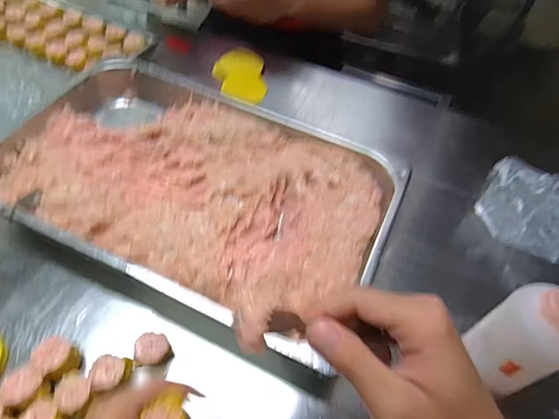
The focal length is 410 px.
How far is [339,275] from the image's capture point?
471 millimetres

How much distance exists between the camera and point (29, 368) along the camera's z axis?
0.41 meters

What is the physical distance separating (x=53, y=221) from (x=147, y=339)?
0.19 metres

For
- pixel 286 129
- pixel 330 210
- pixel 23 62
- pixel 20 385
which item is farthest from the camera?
pixel 23 62

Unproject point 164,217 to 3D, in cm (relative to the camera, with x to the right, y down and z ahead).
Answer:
(-14.8, 1.0, 52.0)

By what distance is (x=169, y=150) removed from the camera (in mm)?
614

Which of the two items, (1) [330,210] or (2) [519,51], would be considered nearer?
(1) [330,210]

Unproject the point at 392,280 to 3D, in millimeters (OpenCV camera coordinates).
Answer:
(154, 96, 553)

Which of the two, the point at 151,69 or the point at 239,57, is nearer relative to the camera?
the point at 151,69

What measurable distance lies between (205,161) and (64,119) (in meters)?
0.23

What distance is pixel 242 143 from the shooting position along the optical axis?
0.61 metres

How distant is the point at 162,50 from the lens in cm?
77.6

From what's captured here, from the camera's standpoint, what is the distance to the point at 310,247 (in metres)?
0.51

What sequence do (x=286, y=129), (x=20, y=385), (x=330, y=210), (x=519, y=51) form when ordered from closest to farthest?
(x=20, y=385) → (x=330, y=210) → (x=286, y=129) → (x=519, y=51)

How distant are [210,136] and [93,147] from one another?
16.8 cm

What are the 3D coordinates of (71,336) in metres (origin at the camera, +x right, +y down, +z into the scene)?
(-0.238, 0.145, 0.462)

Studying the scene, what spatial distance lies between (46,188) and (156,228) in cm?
15.6

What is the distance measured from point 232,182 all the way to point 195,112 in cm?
15.9

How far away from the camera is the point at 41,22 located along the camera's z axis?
77.9 centimetres

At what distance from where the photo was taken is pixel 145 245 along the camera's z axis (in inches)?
19.16

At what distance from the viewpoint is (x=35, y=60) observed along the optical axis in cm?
74.4

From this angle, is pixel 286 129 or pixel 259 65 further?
pixel 259 65

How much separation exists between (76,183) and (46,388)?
244mm
